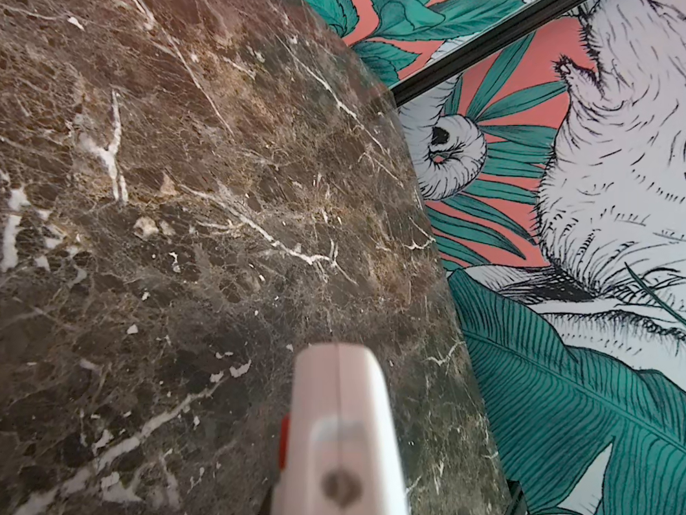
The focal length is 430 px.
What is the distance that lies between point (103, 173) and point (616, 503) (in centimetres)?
82.7

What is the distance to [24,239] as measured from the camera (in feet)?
0.636

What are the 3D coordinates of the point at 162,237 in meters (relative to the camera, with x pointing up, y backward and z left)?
(0.011, -0.262, 0.110)

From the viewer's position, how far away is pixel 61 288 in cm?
20.1

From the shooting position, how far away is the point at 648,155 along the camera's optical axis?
71.8 centimetres

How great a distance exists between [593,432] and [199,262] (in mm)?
711

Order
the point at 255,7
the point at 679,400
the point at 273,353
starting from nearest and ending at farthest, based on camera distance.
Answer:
the point at 273,353
the point at 255,7
the point at 679,400

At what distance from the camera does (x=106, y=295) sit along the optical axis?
219 millimetres

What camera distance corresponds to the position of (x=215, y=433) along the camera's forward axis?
251mm

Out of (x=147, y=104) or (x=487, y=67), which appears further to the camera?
(x=487, y=67)

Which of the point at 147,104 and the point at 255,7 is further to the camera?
the point at 255,7

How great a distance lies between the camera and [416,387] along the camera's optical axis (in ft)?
1.704

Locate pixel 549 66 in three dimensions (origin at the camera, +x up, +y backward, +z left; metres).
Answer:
(0.326, -0.808, -0.376)

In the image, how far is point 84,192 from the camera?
0.743ft

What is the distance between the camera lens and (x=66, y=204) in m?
0.216

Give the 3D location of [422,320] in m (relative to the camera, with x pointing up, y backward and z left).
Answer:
(-0.081, -0.607, -0.109)

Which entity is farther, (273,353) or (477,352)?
(477,352)

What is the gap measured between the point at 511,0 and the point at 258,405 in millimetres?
807

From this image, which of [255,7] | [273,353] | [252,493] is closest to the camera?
[252,493]

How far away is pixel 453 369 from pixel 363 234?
0.876ft

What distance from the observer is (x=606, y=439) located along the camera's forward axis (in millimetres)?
709

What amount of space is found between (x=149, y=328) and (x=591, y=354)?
28.34 inches

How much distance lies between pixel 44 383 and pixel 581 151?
825 mm
